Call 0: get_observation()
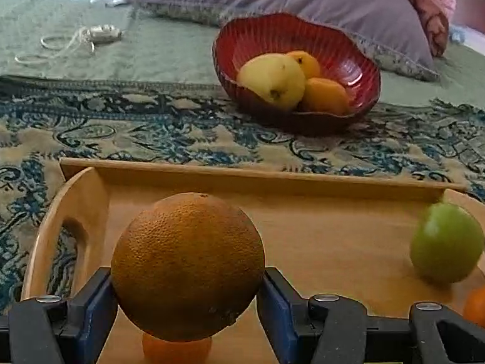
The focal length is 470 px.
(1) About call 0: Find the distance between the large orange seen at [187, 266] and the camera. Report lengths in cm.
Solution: roughly 12.4 centimetres
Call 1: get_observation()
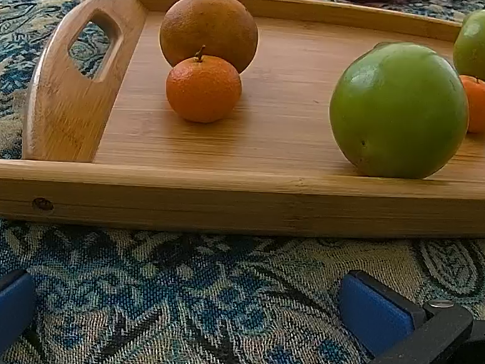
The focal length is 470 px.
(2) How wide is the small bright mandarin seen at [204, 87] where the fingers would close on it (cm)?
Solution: roughly 3.5 centimetres
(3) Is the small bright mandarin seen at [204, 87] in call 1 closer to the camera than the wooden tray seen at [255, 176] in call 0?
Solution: yes
